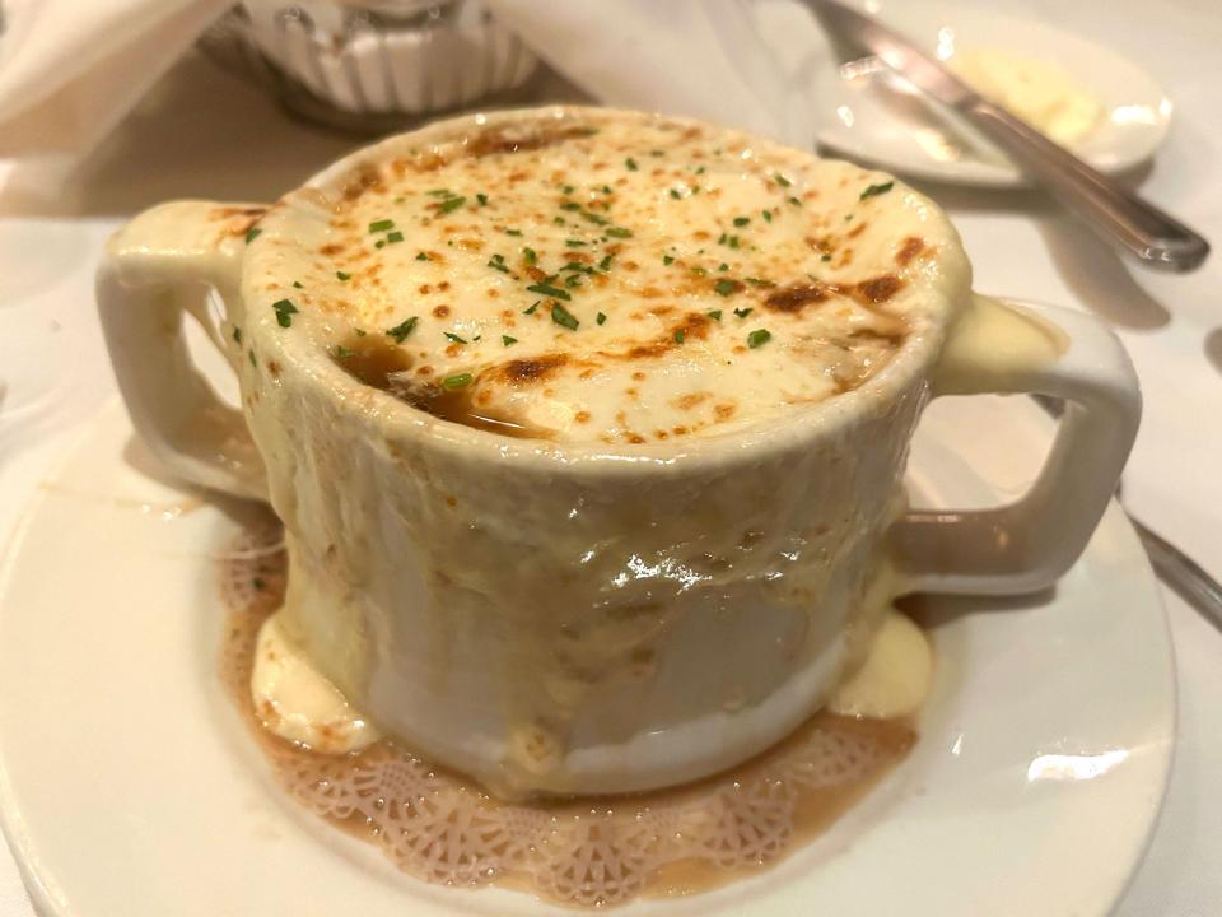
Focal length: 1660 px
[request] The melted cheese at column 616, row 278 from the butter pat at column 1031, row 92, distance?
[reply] around 9.1 inches
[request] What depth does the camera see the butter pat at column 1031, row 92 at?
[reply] around 17.5 inches
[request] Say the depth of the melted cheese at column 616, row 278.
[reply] around 10.0 inches
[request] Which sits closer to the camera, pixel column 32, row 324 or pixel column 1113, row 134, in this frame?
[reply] pixel column 32, row 324
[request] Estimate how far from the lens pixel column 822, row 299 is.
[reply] around 9.8 inches
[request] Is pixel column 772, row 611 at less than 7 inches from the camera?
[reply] no
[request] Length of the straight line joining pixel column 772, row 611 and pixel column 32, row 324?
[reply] around 7.9 inches
